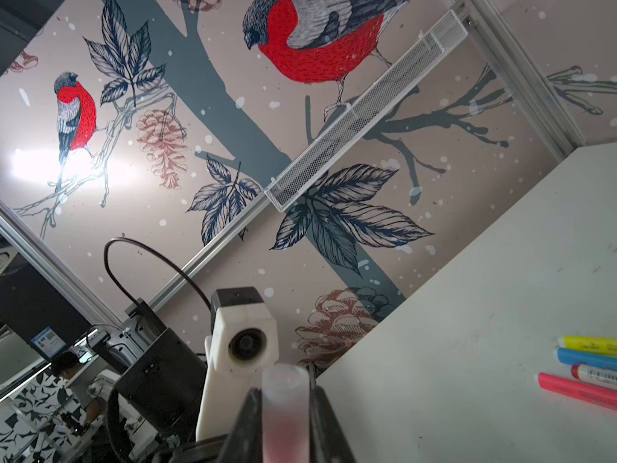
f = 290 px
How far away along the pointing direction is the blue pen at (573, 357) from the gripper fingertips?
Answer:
151 millimetres
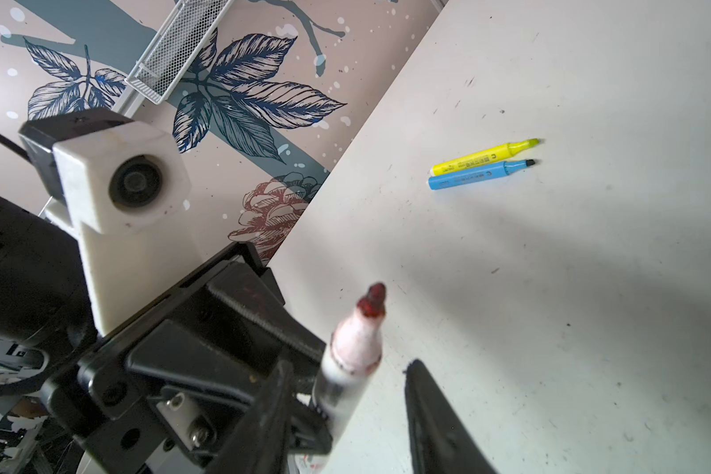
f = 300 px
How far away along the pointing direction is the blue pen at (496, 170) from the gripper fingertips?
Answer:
228 millimetres
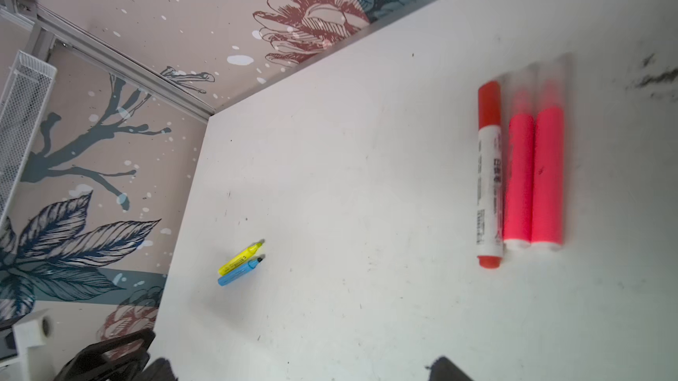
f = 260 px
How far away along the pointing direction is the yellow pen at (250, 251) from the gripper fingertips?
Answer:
301 millimetres
